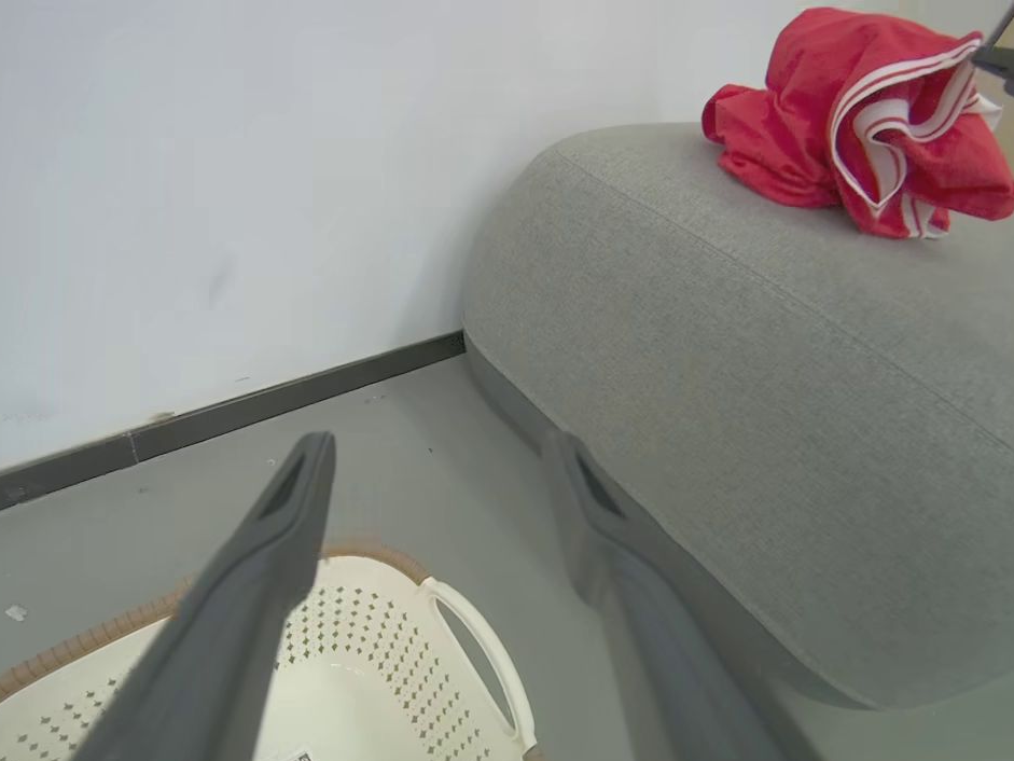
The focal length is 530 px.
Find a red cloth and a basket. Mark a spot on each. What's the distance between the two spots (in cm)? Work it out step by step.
Red cloth: at (860, 133), depth ~ 36.1 cm
Basket: at (380, 707), depth ~ 41.8 cm
Offset in the image plane ~ 55.0 cm
Depth offset = 41.8 - 36.1 = 5.7 cm
Total distance = sqrt(offset in the image plane**2 + depth offset**2) = sqrt(55.0**2 + 5.7**2) = 55.3 cm
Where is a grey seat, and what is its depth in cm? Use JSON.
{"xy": [850, 397], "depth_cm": 34.5}
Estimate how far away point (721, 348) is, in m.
0.397
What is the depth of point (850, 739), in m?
0.487
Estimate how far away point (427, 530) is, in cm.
56.5
